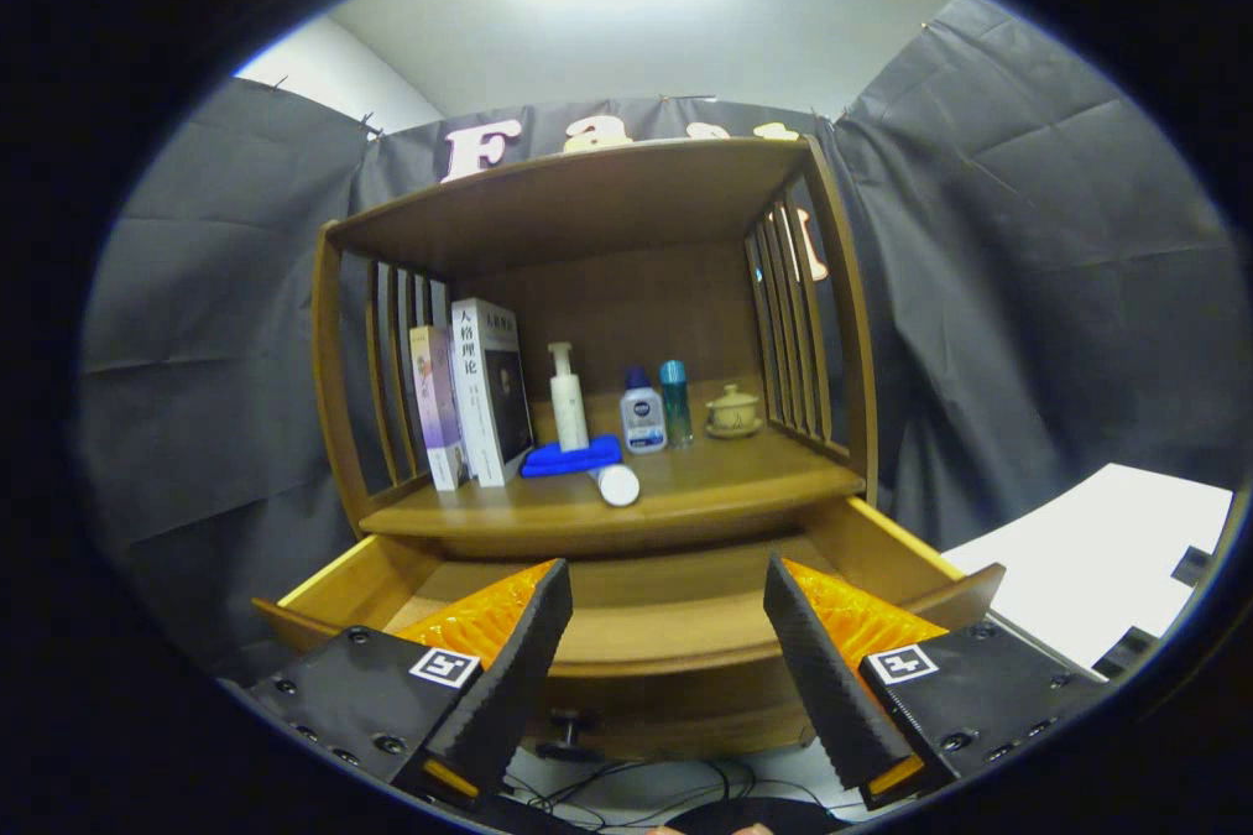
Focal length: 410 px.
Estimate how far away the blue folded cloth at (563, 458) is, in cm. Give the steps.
True span ≈ 13.4 cm
Endpoints: (522, 465), (621, 449)
Span in pixels = √((621 - 522)² + (465 - 449)²) = 100 px
Distance = focal length · true span / span in pixels = 410 · 13.4 / 100 = 54.9 cm
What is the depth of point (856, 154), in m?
1.003
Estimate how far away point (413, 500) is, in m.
0.414
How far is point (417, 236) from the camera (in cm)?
40.3
